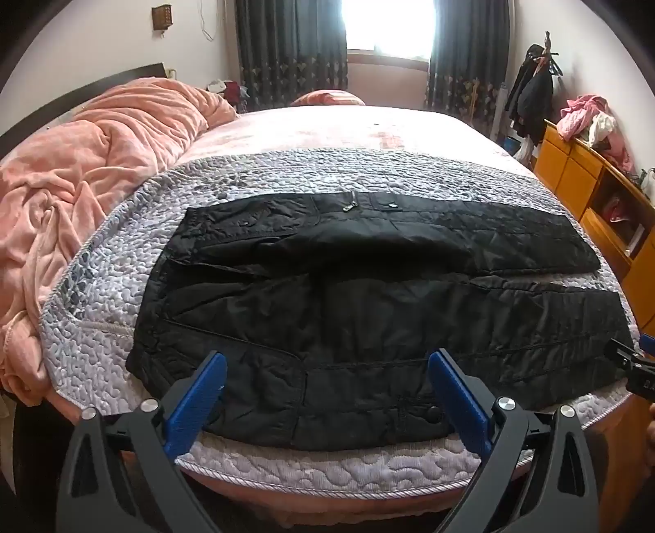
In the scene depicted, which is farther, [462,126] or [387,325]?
[462,126]

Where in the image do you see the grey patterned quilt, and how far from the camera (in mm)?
(287,172), 542 mm

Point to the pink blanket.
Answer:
(94, 164)

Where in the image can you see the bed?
(123, 394)

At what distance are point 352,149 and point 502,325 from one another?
58.7 cm

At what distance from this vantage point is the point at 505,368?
0.778 ft

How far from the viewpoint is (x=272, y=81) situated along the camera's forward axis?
220.7 cm

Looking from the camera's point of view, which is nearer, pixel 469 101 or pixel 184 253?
pixel 184 253

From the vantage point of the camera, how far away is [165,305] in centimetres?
28.3

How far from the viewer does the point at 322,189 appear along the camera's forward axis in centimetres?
49.1

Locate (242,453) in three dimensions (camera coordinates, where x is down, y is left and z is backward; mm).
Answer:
(174, 83, -195)

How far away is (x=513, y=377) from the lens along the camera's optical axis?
0.226m

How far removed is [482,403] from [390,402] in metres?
0.178

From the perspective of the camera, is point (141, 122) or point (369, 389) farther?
point (141, 122)

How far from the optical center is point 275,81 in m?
2.206

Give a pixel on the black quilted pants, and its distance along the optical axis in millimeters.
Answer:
[369,295], 295 millimeters

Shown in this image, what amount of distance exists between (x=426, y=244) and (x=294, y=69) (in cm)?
296.9

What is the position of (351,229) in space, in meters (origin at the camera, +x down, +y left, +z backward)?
(-0.064, -0.034, -0.330)

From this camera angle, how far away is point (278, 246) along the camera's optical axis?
1.039 ft

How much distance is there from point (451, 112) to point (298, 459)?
351.7 cm

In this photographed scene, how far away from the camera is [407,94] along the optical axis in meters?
2.326
